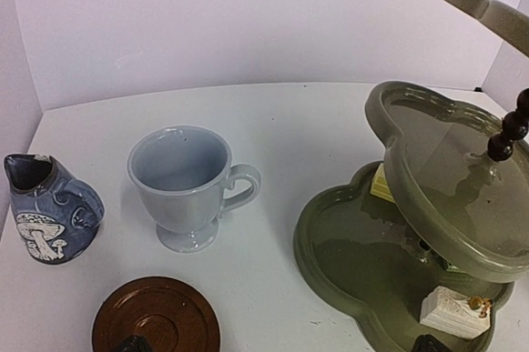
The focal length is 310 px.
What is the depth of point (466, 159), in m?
0.234
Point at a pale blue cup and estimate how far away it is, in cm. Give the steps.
Position in the image: (180, 171)
Edge pixels: (152, 216), (224, 141)
Span in pixels = √((224 − 152)² + (216 − 141)²) = 104 px
Actual span ≈ 8.8 cm
Depth = focal length × actual span ÷ span in pixels = 310 × 8.8 ÷ 104 = 26.2 cm
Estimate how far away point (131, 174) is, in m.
0.220
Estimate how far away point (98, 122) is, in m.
0.412
